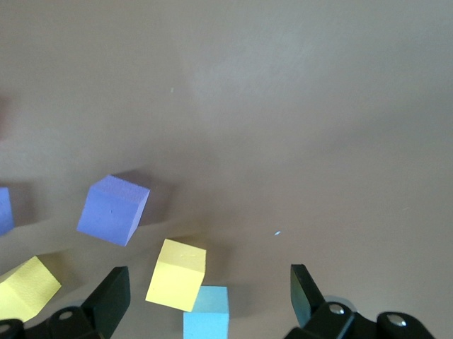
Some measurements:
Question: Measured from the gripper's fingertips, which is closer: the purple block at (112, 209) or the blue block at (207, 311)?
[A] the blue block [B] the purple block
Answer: [B] the purple block

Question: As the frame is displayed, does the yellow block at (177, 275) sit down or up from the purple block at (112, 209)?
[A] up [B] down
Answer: [B] down

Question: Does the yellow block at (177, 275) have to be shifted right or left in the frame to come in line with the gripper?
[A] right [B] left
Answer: [A] right

